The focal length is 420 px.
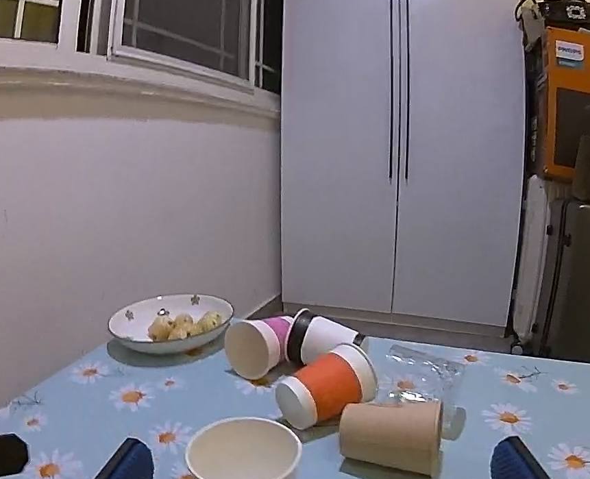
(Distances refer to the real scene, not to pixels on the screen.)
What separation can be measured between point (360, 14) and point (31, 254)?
1.507 m

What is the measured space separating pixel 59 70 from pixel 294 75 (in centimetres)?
114.5

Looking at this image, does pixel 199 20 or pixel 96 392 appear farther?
pixel 199 20

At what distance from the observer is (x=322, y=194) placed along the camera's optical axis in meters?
1.767

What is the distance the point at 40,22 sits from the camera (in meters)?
0.723

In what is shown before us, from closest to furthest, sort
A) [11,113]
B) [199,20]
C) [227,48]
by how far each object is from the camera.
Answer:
[11,113]
[199,20]
[227,48]

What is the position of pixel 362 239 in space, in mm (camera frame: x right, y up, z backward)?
(279, 3, -1735)

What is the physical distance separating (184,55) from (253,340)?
3.575 ft

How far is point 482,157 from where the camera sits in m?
1.514

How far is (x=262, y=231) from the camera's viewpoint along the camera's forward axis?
1766 millimetres

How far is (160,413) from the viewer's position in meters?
0.428

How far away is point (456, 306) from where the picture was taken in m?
1.640

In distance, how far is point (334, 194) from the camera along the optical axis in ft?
5.738

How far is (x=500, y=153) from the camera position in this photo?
1.484 metres

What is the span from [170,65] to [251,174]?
0.622 metres

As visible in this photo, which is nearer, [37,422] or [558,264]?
[37,422]

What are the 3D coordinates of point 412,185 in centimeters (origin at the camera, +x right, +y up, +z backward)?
(45.9, 22.6, -162.9)

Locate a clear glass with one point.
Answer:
[424,369]
